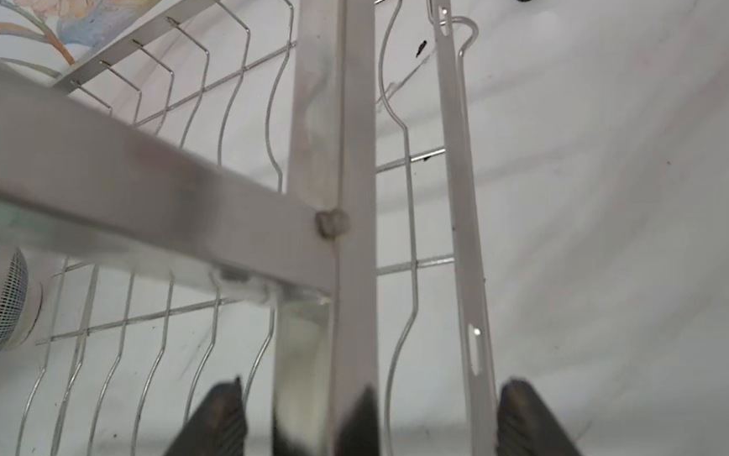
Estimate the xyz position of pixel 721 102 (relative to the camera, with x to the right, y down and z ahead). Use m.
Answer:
(0.129, -0.043, 0.199)

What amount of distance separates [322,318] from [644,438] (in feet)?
0.49

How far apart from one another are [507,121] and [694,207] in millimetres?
81

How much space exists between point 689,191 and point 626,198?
0.068ft

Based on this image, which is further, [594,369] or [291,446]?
[594,369]

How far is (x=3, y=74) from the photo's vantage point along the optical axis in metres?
0.06

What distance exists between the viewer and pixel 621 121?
0.720 ft

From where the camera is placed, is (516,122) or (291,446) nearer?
(291,446)

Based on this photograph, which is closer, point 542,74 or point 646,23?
point 646,23

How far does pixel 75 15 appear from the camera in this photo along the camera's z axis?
568 millimetres

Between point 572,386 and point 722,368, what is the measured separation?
48 millimetres

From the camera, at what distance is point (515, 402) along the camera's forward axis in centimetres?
9.4

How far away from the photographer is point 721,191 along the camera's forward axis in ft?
0.64

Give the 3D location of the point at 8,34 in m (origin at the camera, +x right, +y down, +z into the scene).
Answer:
(-0.390, -0.197, 0.586)

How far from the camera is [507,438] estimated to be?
0.10m

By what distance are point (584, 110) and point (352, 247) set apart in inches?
6.71

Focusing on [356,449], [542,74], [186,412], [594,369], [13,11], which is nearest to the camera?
[356,449]

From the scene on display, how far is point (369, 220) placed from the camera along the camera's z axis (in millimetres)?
99

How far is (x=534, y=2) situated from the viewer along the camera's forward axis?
0.833 feet

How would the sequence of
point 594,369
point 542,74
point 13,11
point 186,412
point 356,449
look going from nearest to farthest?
1. point 356,449
2. point 594,369
3. point 542,74
4. point 186,412
5. point 13,11

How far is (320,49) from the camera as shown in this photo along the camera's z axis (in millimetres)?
106

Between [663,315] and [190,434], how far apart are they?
169mm

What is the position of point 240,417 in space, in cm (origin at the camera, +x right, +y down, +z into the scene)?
(-2.1, 2.8, 10.3)
